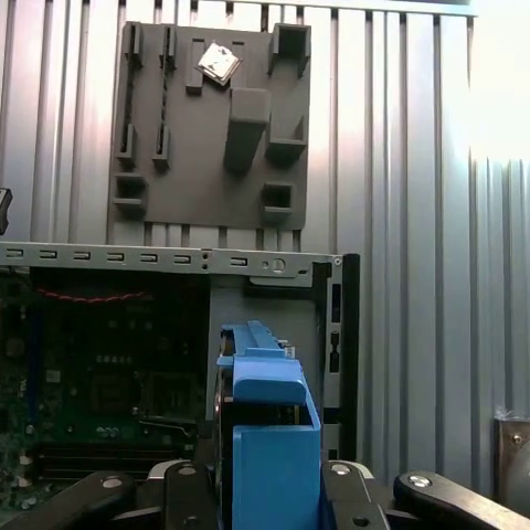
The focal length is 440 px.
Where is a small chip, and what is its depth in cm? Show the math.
Position in the image: (218, 63)
Endpoints: (203, 53), (234, 73)
Span in the image = √((234 − 203)² + (73 − 53)²) = 37 px
Real span ≈ 3.8 cm
Distance = focal length × real span / span in the image = 440 × 3.8 / 37 = 45.2 cm
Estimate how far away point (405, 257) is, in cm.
47.9
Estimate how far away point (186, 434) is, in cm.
43.1
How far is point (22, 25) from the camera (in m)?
0.474
